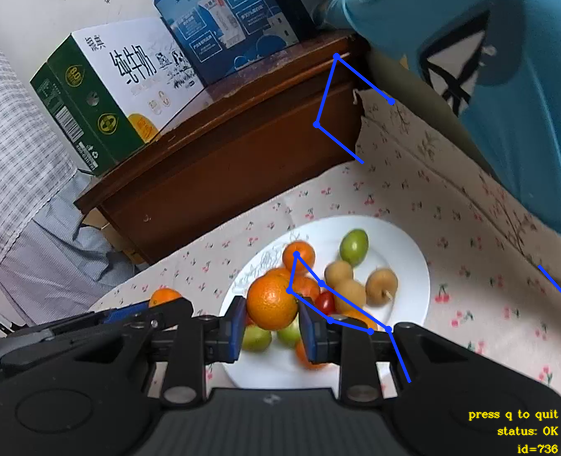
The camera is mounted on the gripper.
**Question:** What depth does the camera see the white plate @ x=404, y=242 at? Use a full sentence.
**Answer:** The image puts the white plate @ x=404, y=242 at a depth of 26.7 cm.

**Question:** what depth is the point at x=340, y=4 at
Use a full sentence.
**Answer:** The z-distance from the camera to the point at x=340, y=4 is 31.6 cm.

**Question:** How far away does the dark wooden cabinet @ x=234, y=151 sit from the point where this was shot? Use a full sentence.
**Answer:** The distance between the lens and the dark wooden cabinet @ x=234, y=151 is 41.2 cm.

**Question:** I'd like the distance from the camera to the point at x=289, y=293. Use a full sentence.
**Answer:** As far as I can tell, the point at x=289, y=293 is 14.7 cm from the camera.

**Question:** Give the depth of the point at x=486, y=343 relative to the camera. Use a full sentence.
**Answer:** The point at x=486, y=343 sits 17.3 cm from the camera.

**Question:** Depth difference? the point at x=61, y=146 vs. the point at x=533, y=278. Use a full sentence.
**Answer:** The depth of the point at x=61, y=146 minus the depth of the point at x=533, y=278 comes out to 49.5 cm.

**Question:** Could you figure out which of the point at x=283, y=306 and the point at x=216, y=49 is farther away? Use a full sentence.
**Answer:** Of the point at x=283, y=306 and the point at x=216, y=49, the camera is farther from the point at x=216, y=49.

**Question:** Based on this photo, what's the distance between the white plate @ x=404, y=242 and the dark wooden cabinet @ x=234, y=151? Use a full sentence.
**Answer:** The 3D distance between the white plate @ x=404, y=242 and the dark wooden cabinet @ x=234, y=151 comes to 25.7 cm.

